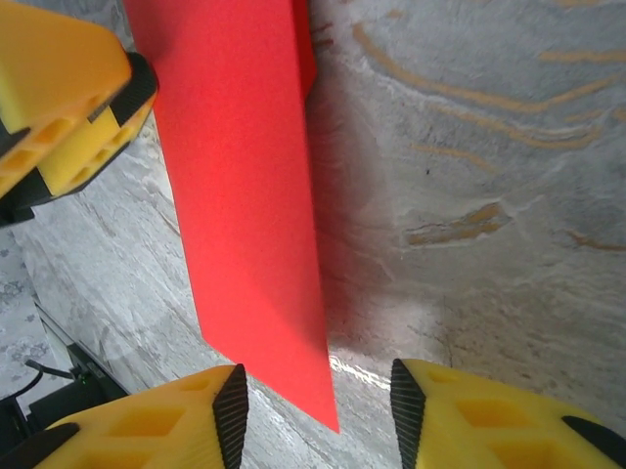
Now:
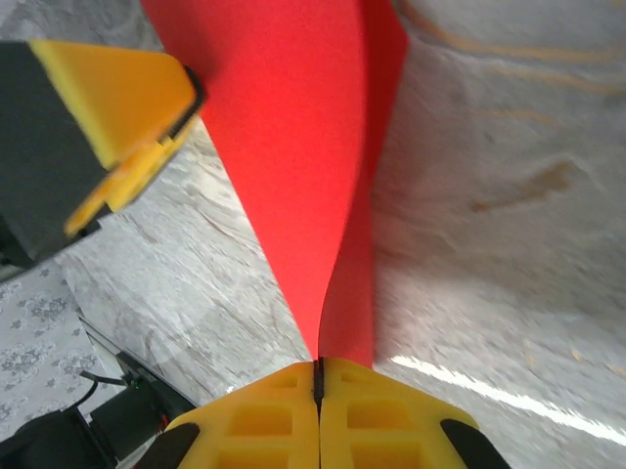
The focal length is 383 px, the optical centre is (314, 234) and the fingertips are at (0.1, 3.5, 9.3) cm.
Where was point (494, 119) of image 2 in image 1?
[434, 155]
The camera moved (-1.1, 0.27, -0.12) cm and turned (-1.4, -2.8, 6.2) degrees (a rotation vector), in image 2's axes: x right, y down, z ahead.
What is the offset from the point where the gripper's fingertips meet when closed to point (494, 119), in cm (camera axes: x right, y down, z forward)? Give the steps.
Same point in image 1: (434, 155)
Lens distortion: small
With the camera's turn undone = (434, 155) rotated by (1.4, 2.8, -6.2) degrees = (446, 130)
Parallax in x = 446 - 494 = -48 px
Pixels from centre = 446 - 314 = 132 px
Depth = (focal length * move right - pixels from centre * move ahead) / parallax = (383 * (-1.1) - 132 * (-0.12)) / (-48) = (-421.3 - (-15.84)) / (-48) = -405.46 / (-48) = 8.4 cm
Right of the camera = (x - centre x) * depth / focal length = (494 - 314) * 8.4 / 383 = 3.9 cm
Down from the camera = (y - centre y) * depth / focal length = (119 - 234) * 8.4 / 383 = -2.5 cm
Offset = (right, down, depth) - fingertips = (3.9, -2.5, 8.4) - (0.1, 3.5, 9.3) = (3.8, -6.0, -0.9) cm
Is that point where the fingertips would close? no
